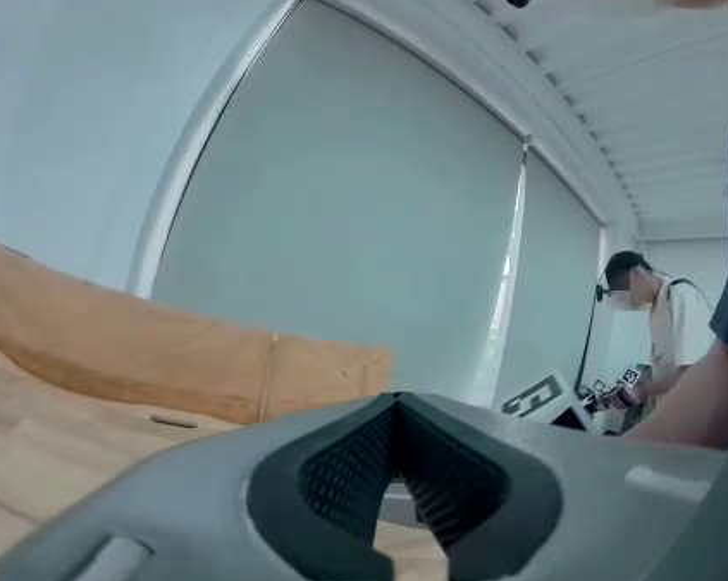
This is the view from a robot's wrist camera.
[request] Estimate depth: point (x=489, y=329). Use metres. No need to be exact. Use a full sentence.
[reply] Point (x=489, y=329) has a depth from the camera of 1.5 meters.
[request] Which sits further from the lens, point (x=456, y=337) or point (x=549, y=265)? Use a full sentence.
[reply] For point (x=549, y=265) versus point (x=456, y=337), the deeper object is point (x=549, y=265).
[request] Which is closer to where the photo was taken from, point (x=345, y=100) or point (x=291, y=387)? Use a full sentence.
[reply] In the depth comparison of point (x=345, y=100) and point (x=291, y=387), the closer one is point (x=291, y=387).
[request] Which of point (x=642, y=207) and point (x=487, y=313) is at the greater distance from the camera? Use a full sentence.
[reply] In terms of distance to the camera, between point (x=642, y=207) and point (x=487, y=313) the larger belongs to point (x=642, y=207).
